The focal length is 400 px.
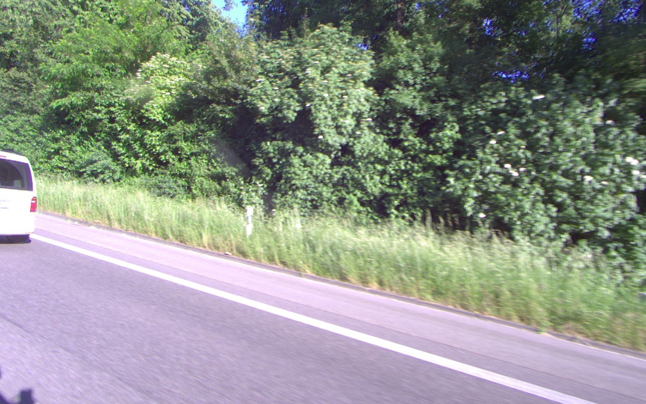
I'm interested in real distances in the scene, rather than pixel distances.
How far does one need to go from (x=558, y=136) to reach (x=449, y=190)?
2.66 meters

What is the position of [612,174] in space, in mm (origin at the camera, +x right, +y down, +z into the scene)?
(6234, -566, 8700)

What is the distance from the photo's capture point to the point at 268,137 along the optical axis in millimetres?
13971

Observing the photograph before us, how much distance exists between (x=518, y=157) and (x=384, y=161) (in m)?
3.77

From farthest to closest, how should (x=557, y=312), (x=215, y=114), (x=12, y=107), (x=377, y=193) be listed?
(x=12, y=107)
(x=215, y=114)
(x=377, y=193)
(x=557, y=312)

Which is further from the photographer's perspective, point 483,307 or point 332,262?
point 332,262

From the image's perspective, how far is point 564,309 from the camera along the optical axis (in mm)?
6833

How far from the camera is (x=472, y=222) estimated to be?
10487 millimetres

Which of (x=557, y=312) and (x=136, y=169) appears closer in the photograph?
(x=557, y=312)

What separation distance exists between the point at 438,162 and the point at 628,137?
409 cm

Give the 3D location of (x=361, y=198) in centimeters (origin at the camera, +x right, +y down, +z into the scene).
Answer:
(117, -10, 1215)

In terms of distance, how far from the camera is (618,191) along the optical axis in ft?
28.9

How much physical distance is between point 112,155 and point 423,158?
49.3 ft

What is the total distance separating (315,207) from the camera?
13.1m

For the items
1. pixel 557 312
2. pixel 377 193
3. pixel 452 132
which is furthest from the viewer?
pixel 377 193

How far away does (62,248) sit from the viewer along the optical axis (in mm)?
8469

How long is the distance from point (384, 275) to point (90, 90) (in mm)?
18651

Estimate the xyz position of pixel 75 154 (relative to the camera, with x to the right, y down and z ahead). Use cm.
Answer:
(-1269, -236, 2019)

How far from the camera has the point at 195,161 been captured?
1591cm

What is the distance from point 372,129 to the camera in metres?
12.6

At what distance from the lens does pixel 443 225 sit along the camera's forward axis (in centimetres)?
1131

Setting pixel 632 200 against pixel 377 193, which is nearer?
pixel 632 200

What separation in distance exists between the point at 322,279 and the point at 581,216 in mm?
6228
